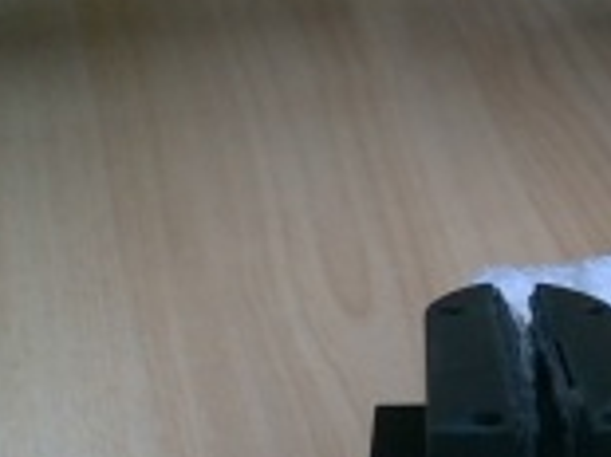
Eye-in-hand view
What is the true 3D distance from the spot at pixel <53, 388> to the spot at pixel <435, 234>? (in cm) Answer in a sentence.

From the spot at pixel <53, 388> to the spot at pixel <435, 234> it is 8.3 cm.

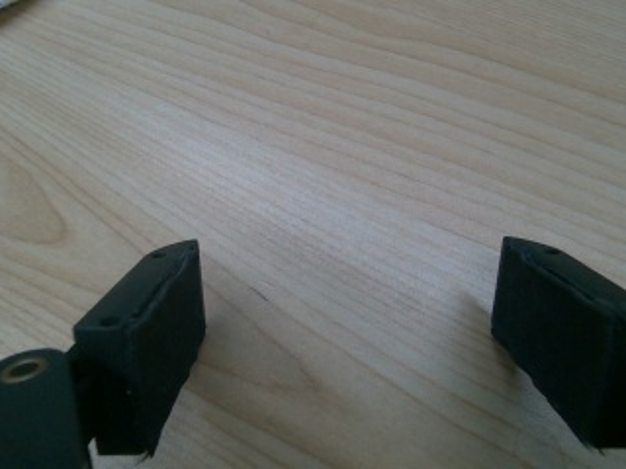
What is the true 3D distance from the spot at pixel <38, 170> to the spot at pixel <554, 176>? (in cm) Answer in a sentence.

From the spot at pixel <38, 170> to the spot at pixel <554, 176> it is 15.6 cm.

